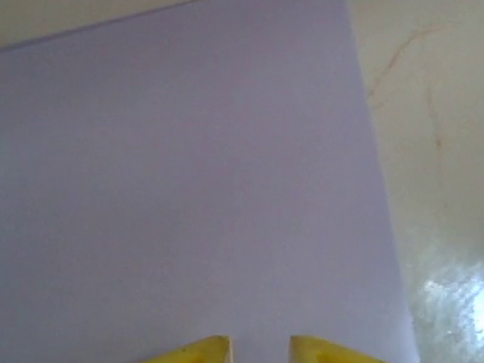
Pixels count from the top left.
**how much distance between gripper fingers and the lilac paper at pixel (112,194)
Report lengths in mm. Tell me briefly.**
The separation between the fingertips and the lilac paper at pixel (112,194) measures 42 mm.

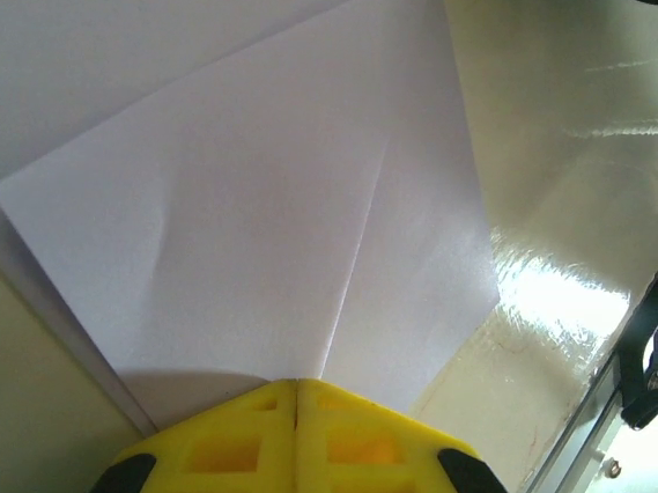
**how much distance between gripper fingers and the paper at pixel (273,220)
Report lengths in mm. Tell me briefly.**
The separation between the fingertips and the paper at pixel (273,220) measures 39 mm.

